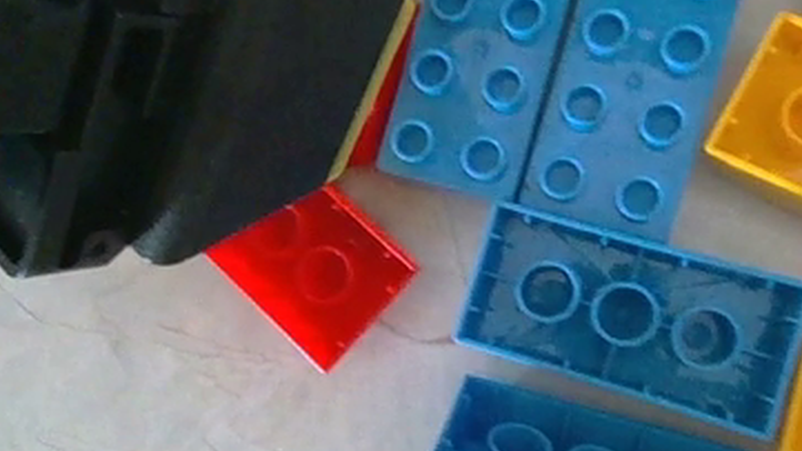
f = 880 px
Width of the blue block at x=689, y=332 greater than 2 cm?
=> Yes.
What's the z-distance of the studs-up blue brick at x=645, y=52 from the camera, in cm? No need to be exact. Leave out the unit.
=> 18
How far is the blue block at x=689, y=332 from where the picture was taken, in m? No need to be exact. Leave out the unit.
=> 0.18
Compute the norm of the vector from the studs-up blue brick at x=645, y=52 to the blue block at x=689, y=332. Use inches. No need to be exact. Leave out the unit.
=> 2
